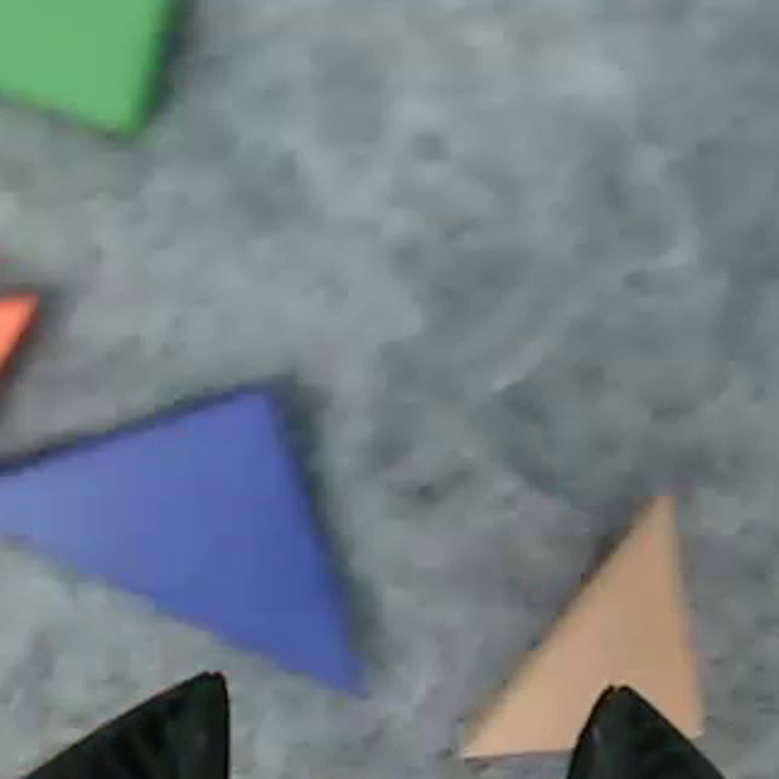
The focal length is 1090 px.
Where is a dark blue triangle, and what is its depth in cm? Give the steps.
Position in the image: (182, 509)
Edges: (147, 597), (241, 392)
Apparent span = √((241 - 147)² + (597 - 392)²) = 226 px
Real span ≈ 3.2 cm
Depth = focal length × real span / apparent span = 1090 × 3.2 / 226 = 15.4 cm
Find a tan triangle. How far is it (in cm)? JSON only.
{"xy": [622, 632], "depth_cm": 15.9}
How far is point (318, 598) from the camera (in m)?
0.156
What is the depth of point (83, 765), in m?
0.108
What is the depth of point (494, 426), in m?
0.156
